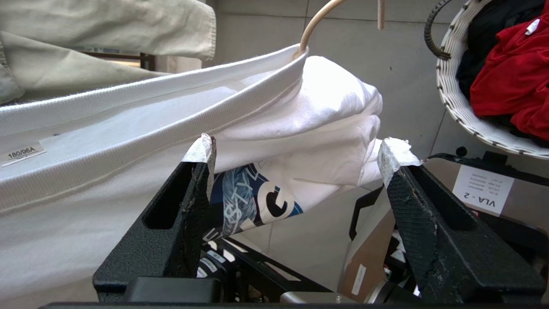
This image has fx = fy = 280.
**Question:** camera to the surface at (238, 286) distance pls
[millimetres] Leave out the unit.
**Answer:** 485

